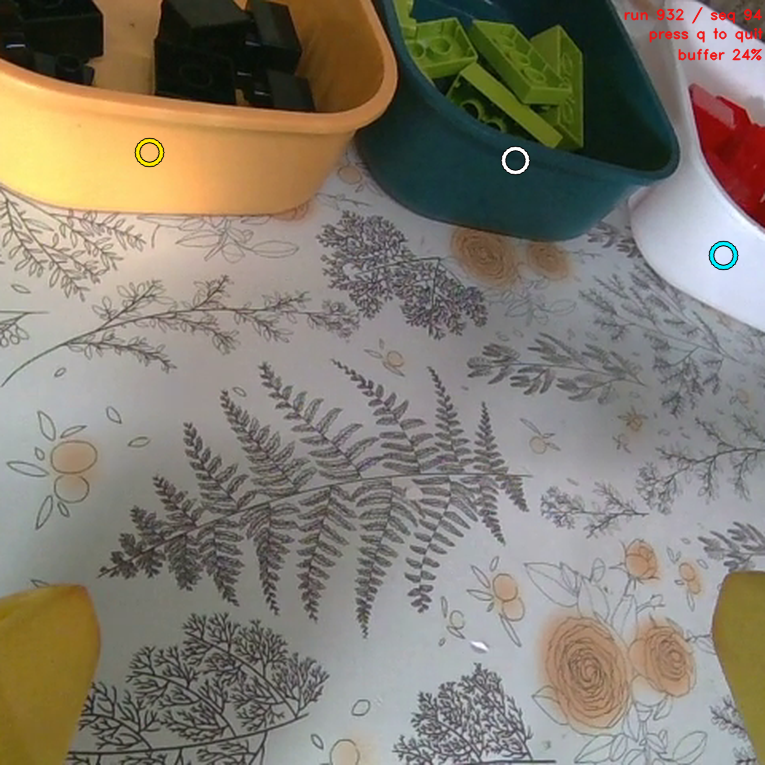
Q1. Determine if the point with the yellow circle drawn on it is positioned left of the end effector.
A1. yep

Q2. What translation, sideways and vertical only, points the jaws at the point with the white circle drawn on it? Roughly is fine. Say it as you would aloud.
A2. two inches right; two inches up

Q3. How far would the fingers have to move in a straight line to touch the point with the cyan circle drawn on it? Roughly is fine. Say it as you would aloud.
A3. twelve inches

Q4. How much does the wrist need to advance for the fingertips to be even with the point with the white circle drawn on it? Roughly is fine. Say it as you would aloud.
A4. eight inches

